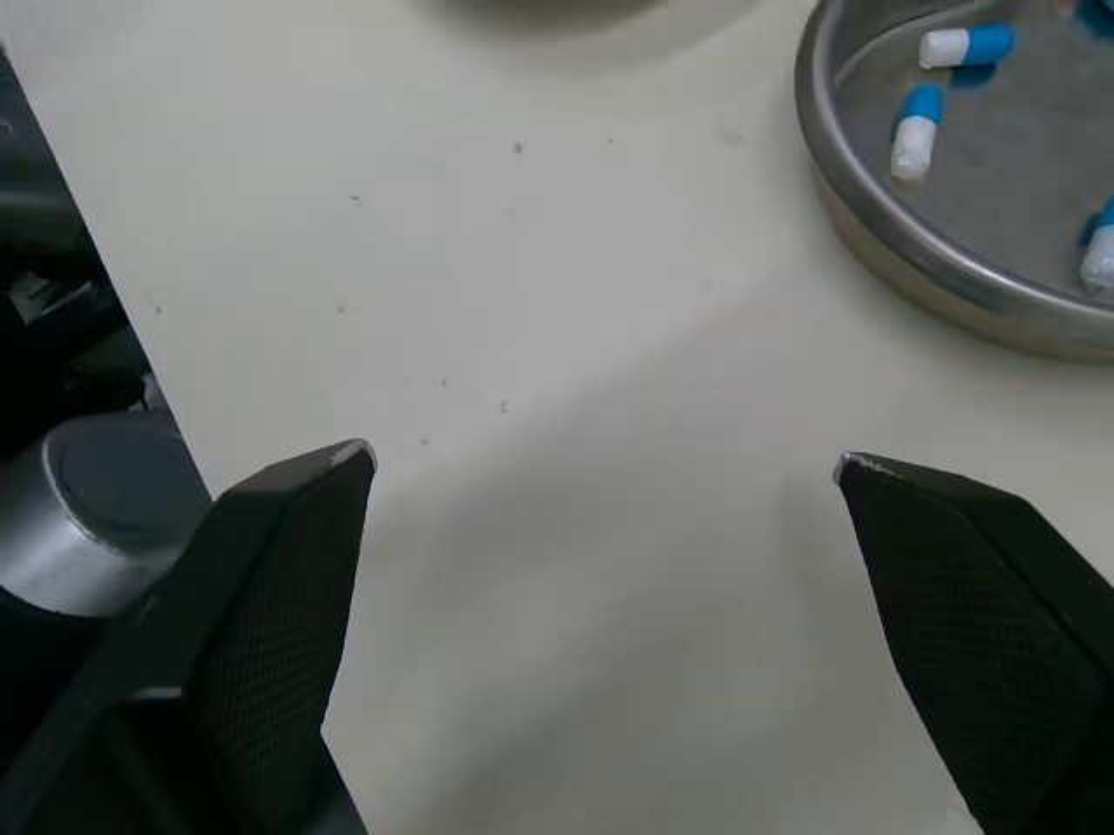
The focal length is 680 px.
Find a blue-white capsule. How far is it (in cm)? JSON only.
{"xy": [980, 44], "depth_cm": 14.9}
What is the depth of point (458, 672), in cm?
12.4
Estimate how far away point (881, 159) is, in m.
0.149
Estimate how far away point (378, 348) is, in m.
0.156
